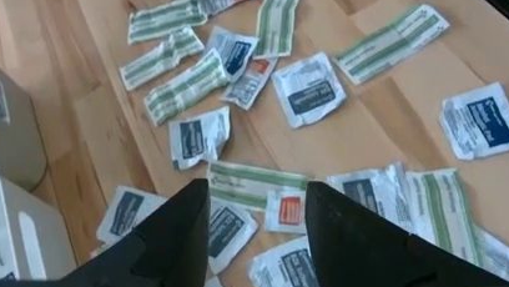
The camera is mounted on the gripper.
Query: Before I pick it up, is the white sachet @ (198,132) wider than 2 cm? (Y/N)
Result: Y
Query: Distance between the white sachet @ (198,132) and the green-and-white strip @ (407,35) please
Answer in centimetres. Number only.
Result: 19.1
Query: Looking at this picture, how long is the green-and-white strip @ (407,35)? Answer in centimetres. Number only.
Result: 8.7
